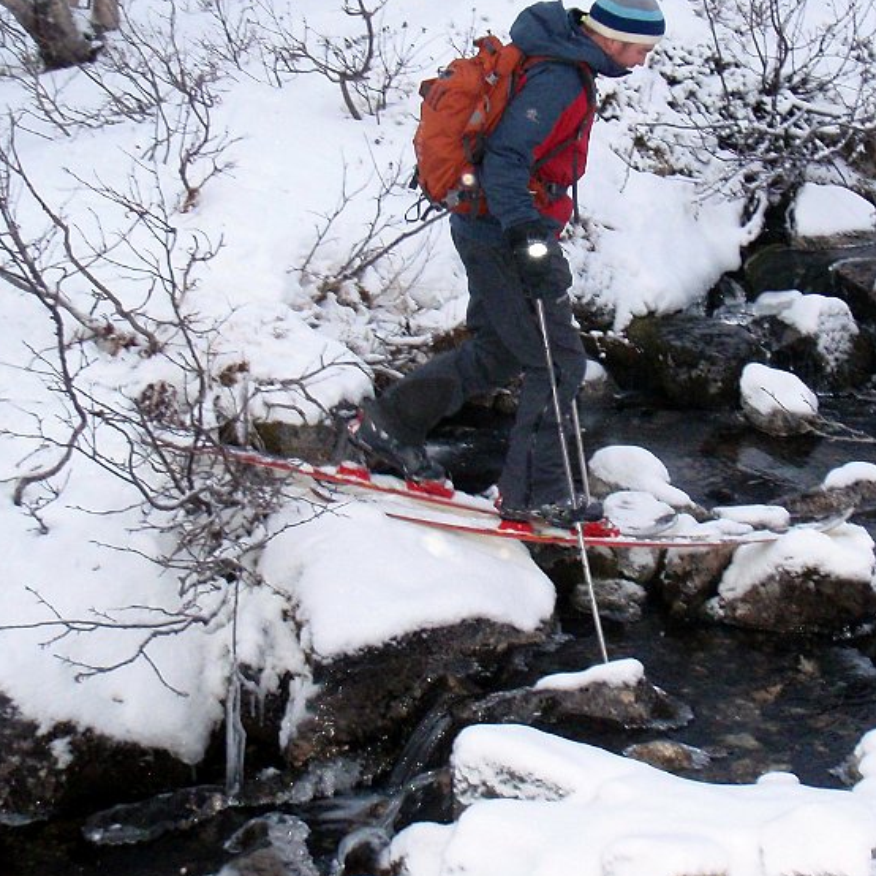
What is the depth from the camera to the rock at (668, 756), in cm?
439.5
